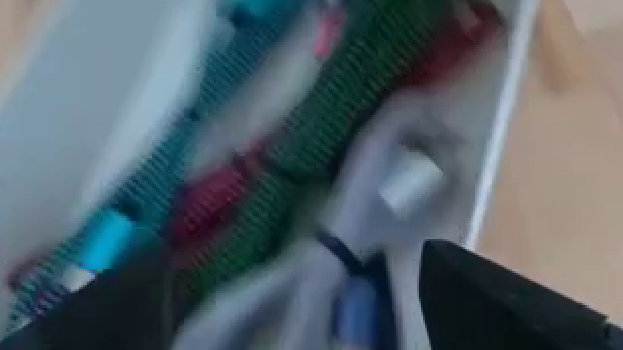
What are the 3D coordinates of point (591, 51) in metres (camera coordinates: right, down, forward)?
(0.111, -0.050, 0.272)

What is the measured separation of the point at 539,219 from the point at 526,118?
41mm

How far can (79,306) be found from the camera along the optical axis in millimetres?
76

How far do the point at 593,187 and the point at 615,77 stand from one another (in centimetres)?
5.0

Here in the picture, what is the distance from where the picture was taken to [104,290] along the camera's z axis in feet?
0.27

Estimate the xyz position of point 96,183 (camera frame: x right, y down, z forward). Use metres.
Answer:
(-0.081, 0.003, 0.239)

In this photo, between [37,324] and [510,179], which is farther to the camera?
[510,179]

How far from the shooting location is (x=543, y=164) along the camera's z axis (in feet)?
0.82

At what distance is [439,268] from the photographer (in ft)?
0.34

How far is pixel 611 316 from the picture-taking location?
0.23 meters

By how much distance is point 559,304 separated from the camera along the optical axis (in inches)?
3.35

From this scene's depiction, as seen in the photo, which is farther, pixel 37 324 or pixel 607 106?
pixel 607 106

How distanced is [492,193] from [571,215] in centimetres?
2.8

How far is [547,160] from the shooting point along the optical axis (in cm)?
25.1

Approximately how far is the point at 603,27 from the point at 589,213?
3.30 inches

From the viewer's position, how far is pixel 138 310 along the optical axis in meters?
0.08
